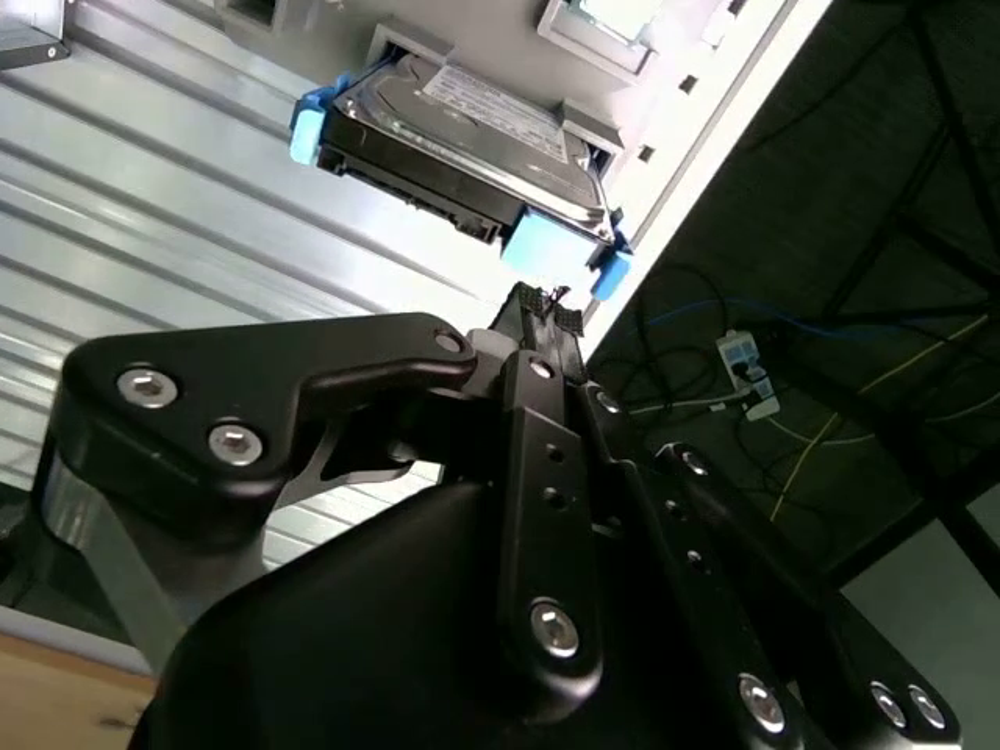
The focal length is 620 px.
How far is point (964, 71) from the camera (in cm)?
100.8
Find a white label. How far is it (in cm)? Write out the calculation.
Pixel: (453, 86)
Opposite edges: (434, 78), (565, 142)
Size in pixels = √((565 − 434)² + (142 − 78)²) = 146 px
True size ≈ 6.1 cm
Distance from the camera = focal length × true size ÷ size in pixels = 620 × 6.1 ÷ 146 = 25.9 cm
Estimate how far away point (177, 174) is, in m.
0.357
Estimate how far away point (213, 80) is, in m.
0.328
